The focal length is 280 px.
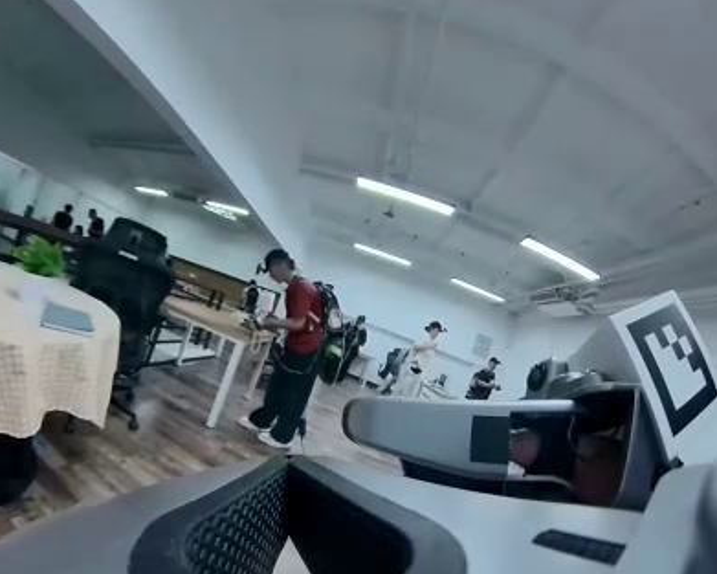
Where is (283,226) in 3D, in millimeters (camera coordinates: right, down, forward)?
(-1265, -1073, 4658)

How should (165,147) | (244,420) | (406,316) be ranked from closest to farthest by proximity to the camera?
(244,420)
(165,147)
(406,316)

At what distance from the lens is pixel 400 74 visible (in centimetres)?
257.0

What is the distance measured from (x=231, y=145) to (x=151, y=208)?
4.36 metres

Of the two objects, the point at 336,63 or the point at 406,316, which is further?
the point at 406,316

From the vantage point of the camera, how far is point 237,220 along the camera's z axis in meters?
5.41

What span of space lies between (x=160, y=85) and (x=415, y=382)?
15.545 feet

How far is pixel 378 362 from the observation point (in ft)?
19.88

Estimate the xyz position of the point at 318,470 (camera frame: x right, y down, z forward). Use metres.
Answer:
(-0.011, 0.064, 0.084)

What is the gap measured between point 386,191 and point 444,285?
11.766 ft

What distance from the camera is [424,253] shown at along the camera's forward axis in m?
6.30

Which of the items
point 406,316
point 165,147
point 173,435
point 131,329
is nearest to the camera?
point 131,329

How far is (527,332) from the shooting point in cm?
625.8

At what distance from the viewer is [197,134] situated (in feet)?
6.33

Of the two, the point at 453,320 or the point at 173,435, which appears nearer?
the point at 173,435

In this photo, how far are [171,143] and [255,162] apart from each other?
2.62m

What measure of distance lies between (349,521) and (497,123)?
366.2cm

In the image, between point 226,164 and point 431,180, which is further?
point 431,180

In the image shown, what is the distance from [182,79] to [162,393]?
97.03 inches

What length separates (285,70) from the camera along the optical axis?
268.9cm

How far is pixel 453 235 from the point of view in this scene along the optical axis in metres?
5.35

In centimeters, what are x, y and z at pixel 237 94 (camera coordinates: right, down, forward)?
(-104.8, -190.4, 225.3)

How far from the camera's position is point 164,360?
2305 millimetres
